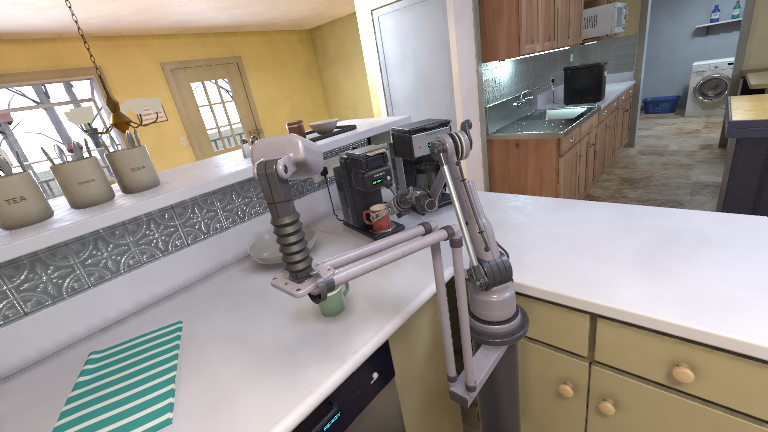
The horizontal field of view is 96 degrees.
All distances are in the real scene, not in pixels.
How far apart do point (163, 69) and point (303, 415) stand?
4818 mm

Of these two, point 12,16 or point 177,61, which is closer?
point 12,16

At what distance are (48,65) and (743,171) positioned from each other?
19.676ft

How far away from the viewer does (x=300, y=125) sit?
158.3 centimetres

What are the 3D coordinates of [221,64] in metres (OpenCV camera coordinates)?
(-2.235, -2.083, 4.746)

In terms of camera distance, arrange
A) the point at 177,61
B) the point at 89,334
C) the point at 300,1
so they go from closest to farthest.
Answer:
the point at 89,334, the point at 300,1, the point at 177,61

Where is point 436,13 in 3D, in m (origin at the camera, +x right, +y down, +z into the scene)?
(0.431, -1.661, 2.831)

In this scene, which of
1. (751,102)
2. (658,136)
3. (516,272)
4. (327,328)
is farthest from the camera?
(658,136)

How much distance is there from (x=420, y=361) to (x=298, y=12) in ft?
14.873

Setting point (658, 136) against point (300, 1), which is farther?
point (658, 136)

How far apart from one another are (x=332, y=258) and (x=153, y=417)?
64.4cm

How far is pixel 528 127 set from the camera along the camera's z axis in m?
2.953

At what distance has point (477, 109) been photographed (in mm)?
2823

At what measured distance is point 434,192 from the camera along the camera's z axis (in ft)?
3.454

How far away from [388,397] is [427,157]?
1057 millimetres

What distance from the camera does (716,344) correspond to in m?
0.722

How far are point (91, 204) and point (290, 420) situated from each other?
92.5cm

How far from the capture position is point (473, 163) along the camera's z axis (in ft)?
9.966

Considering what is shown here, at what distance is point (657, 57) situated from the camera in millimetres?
6615

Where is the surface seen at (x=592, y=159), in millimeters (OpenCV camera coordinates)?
(2094, -568, 3467)

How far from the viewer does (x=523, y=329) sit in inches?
32.45

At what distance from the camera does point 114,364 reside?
3.098ft

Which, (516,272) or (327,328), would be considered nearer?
(327,328)
